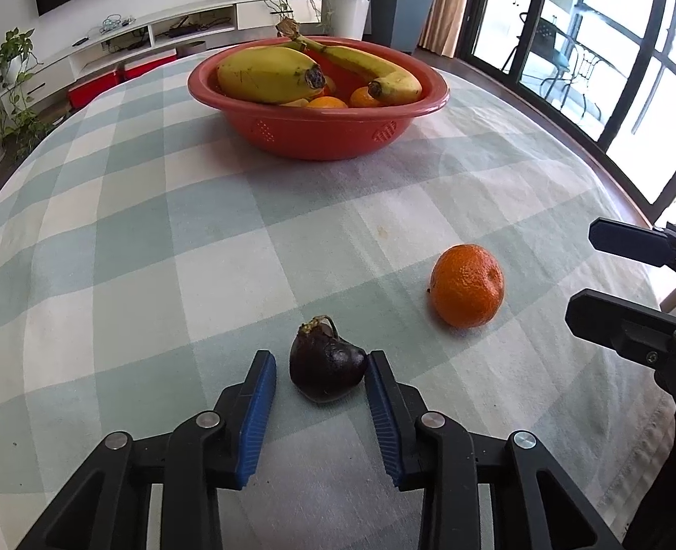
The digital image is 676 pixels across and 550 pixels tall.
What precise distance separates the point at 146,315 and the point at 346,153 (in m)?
0.157

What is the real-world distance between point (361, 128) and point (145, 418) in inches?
7.38

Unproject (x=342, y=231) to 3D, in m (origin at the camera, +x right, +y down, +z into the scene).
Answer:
(0.003, -0.025, 0.175)

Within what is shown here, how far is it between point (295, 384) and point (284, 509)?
0.173ft

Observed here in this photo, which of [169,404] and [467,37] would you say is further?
[467,37]

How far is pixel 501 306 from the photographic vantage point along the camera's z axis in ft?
0.521

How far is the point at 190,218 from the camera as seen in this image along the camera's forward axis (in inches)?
6.68

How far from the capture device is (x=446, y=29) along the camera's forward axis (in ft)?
5.724

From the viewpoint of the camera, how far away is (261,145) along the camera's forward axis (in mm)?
196

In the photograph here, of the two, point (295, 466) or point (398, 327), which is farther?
point (398, 327)

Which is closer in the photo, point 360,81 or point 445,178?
point 445,178

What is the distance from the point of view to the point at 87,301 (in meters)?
0.130

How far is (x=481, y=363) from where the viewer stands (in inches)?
5.45

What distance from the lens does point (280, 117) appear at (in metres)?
0.147

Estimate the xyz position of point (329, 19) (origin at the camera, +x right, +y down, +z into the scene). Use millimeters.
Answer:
(-22, -1620, 1494)

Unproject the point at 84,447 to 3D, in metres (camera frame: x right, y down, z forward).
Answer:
(-0.113, 0.078, 0.090)

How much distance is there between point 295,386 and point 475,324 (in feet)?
0.280

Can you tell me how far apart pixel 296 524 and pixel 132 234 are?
0.177 m

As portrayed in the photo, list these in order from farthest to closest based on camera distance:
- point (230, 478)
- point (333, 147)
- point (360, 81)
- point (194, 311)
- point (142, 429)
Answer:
point (360, 81)
point (333, 147)
point (194, 311)
point (142, 429)
point (230, 478)

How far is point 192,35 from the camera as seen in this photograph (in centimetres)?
124.7

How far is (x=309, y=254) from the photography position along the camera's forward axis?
0.537ft

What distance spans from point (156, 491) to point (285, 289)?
0.370ft

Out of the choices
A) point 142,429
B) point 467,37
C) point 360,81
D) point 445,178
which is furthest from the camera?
point 467,37
